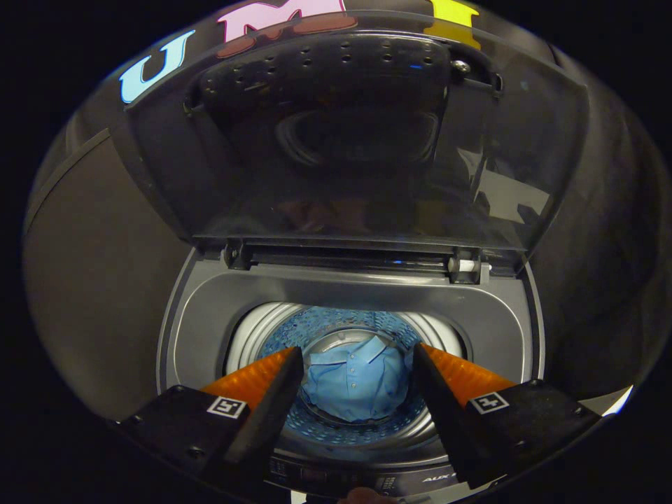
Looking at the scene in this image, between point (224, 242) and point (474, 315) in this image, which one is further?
point (224, 242)

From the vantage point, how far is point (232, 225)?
21.3cm

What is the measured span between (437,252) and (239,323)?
0.884ft

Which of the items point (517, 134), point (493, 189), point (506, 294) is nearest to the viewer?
point (517, 134)

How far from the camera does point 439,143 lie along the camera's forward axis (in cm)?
11.8

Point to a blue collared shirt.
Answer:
[355,381]

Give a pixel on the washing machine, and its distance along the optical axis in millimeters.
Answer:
(352, 297), 234 millimeters

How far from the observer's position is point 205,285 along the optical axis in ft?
0.76

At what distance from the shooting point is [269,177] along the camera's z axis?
16.2 cm

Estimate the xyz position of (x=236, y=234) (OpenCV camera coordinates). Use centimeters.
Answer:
(-10.7, -2.2, 22.3)

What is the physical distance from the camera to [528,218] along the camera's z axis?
141 millimetres

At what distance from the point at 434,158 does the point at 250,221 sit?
6.73 inches

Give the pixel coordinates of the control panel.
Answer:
(387,481)

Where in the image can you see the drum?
(269, 322)

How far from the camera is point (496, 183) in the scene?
0.13 m

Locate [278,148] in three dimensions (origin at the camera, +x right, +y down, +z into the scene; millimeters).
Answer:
(-43, -84, 140)

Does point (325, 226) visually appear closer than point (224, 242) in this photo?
Yes

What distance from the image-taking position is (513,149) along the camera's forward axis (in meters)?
0.10

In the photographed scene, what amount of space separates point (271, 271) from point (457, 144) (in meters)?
0.21

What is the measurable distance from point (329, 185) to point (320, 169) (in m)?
0.02

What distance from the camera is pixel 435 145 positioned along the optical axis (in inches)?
4.74
